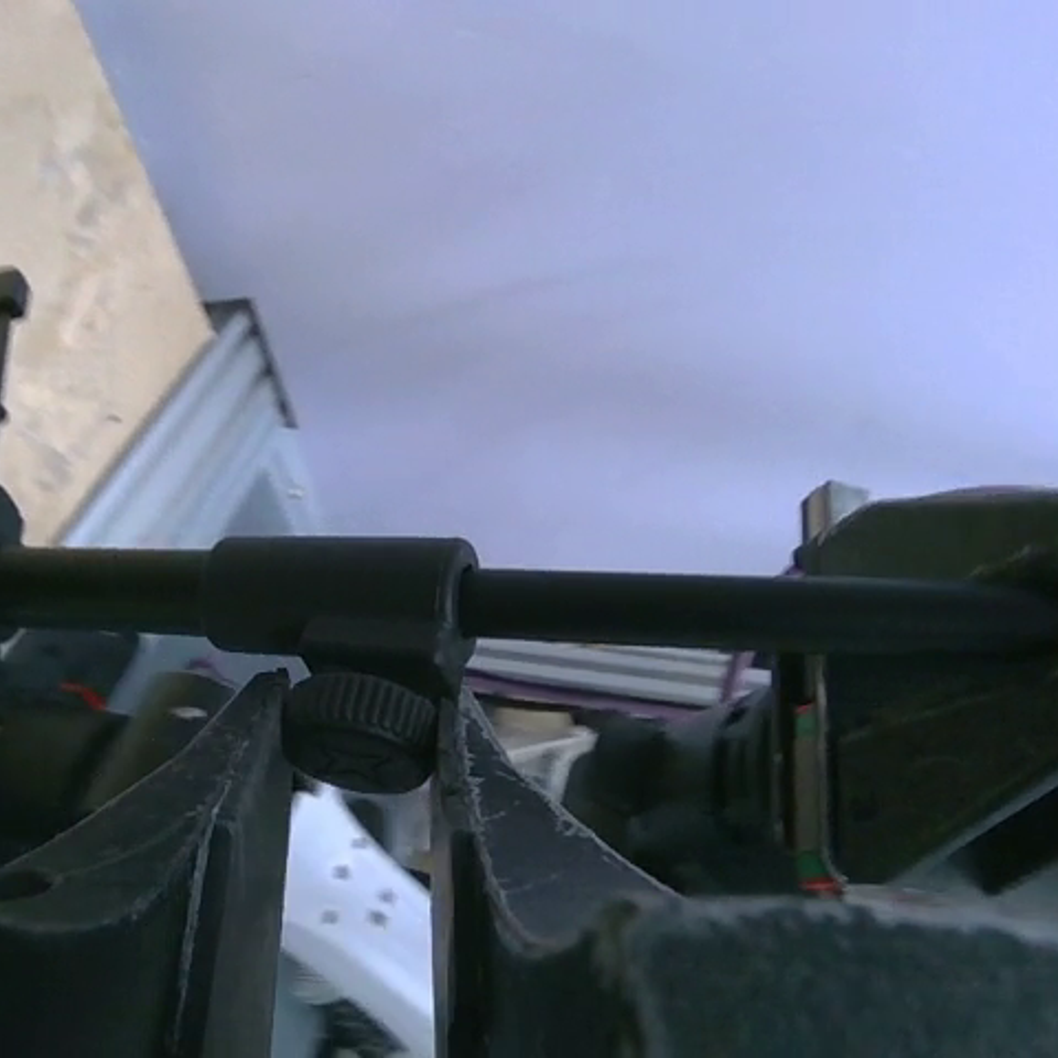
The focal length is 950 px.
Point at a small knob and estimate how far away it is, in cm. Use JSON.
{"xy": [360, 710], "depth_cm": 12.3}
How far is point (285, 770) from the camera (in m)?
0.127
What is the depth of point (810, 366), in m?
0.500
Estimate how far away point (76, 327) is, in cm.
46.5
